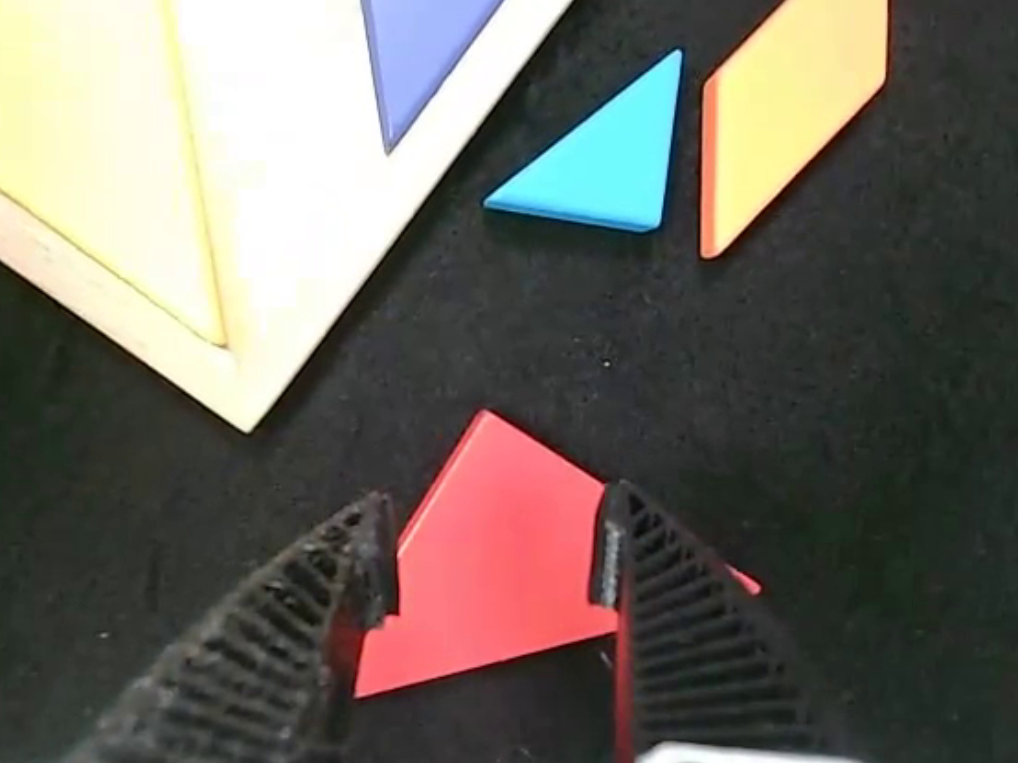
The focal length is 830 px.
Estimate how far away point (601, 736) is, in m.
0.18
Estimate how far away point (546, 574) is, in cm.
16.7
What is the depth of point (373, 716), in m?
0.17
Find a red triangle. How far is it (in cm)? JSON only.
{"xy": [502, 591], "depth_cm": 16.6}
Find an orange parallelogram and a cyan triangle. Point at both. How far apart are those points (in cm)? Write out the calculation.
Orange parallelogram: pixel (792, 109), depth ~ 16.4 cm
Cyan triangle: pixel (607, 157), depth ~ 16.0 cm
Offset in the image plane ~ 3.8 cm
Depth offset = 16.4 - 16.0 = 0.4 cm
Straight-line distance = sqrt(offset in the image plane**2 + depth offset**2) = sqrt(3.8**2 + 0.4**2) = 3.8 cm
